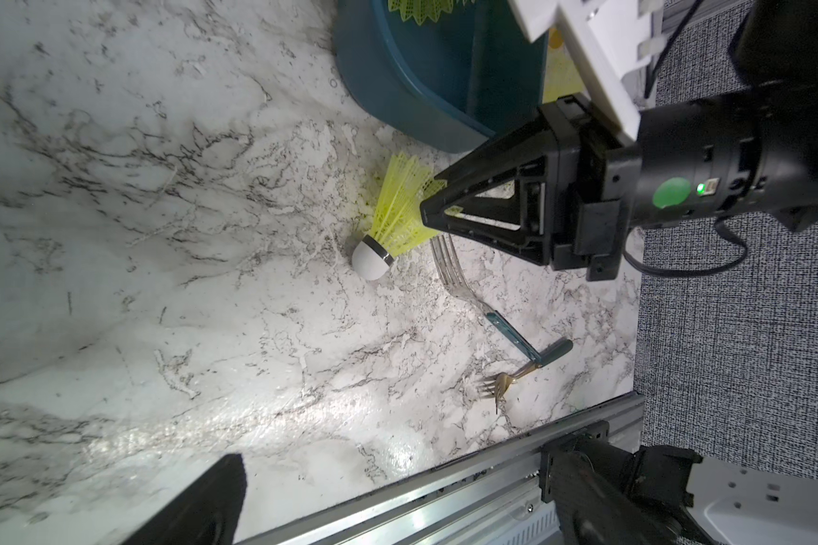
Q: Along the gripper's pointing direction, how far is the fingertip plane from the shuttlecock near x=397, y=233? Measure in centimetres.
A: Something like 14.5 centimetres.
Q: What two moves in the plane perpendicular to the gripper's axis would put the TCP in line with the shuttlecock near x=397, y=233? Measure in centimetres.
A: It's 0.4 centimetres to the right and 2.3 centimetres up.
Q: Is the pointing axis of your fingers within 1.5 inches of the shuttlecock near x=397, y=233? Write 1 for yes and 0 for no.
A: 1
